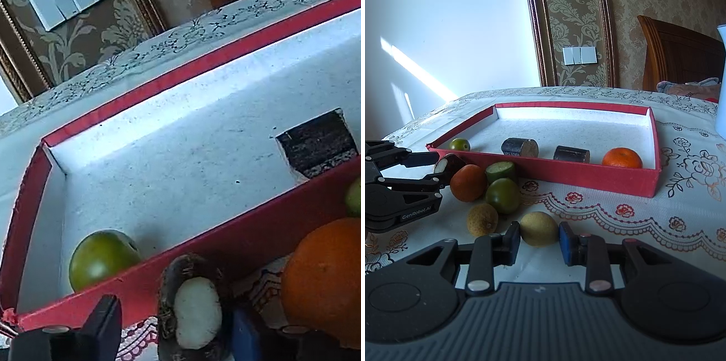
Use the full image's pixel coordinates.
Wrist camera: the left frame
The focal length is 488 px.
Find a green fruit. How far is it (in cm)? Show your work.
Position in the image: (104, 258)
Edge pixels: (68, 271), (131, 240)
Size in pixels = √((131 - 68)² + (271 - 240)²) = 70 px
Physical size ≈ 3.2 cm
Depth = focal length × physical size / size in pixels = 488 × 3.2 / 70 = 22.3 cm
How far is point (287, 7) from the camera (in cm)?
50.4
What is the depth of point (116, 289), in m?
0.185
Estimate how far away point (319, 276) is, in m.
0.143
